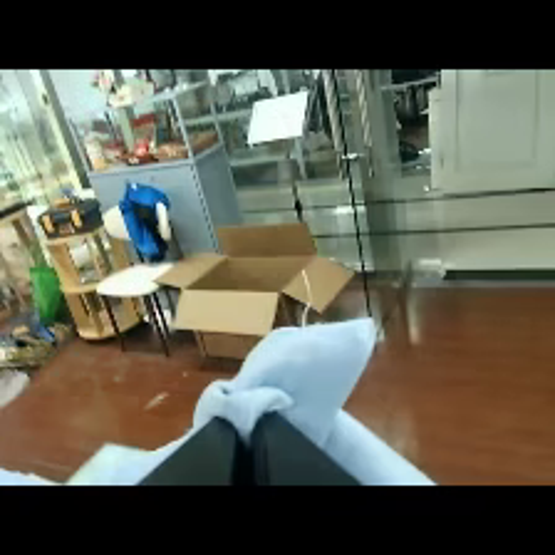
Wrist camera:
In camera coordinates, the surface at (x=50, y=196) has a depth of 4.6m.
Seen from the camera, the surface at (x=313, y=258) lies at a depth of 3.2m.
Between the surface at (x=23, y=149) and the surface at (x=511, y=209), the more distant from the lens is the surface at (x=23, y=149).
